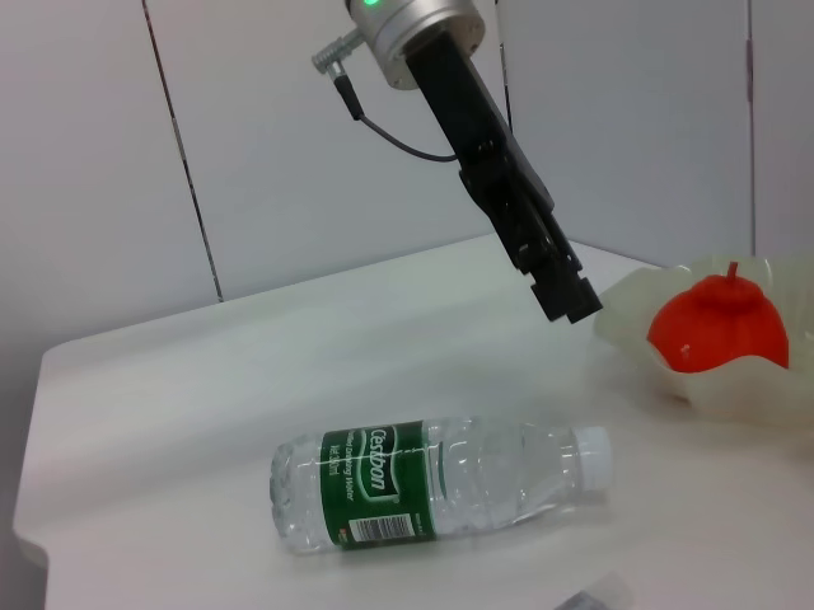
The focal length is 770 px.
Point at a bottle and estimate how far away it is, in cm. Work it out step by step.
Position in the image: (358, 488)
Opposite edges: (272, 498), (610, 458)
Size in pixels = √((610 - 272)² + (498 - 458)²) = 340 px
True size ≈ 17.6 cm
Depth = focal length × true size / size in pixels = 770 × 17.6 / 340 = 39.9 cm
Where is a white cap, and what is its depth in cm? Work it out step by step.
Position in the image: (592, 439)
Opposite edges: (590, 427), (600, 490)
Size in pixels = √((600 - 590)² + (490 - 427)²) = 64 px
True size ≈ 3.3 cm
Depth = focal length × true size / size in pixels = 770 × 3.3 / 64 = 39.7 cm
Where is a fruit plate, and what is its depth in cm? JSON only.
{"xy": [753, 390], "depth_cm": 44.5}
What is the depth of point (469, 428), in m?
0.414
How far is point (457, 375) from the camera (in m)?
0.615
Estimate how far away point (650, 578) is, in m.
0.364
